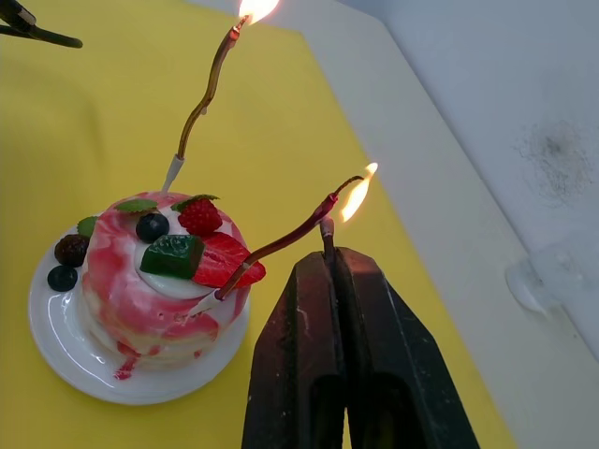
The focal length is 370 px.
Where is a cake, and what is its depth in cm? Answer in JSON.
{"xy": [159, 252], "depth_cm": 15.7}
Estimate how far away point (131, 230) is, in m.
0.166
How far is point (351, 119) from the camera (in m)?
0.480
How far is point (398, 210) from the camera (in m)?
0.424
